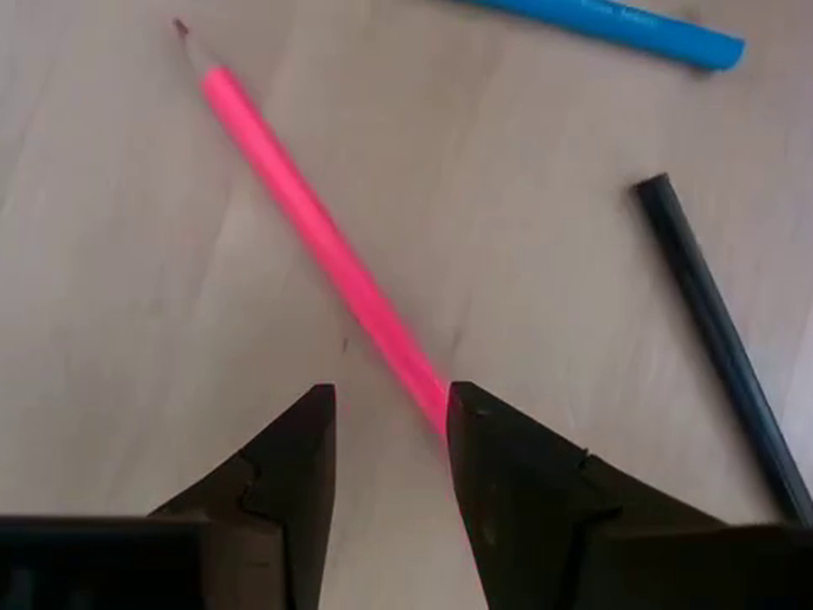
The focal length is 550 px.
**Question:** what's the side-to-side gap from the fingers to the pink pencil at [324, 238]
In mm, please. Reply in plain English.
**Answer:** Estimate: 11 millimetres left.

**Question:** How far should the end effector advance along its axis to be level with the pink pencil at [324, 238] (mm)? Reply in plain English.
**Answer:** Estimated 19 millimetres.

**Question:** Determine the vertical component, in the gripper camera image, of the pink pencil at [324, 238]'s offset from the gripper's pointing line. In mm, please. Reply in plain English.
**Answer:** Nudge it 30 millimetres up.

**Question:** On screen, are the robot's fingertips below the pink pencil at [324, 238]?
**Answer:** Yes.

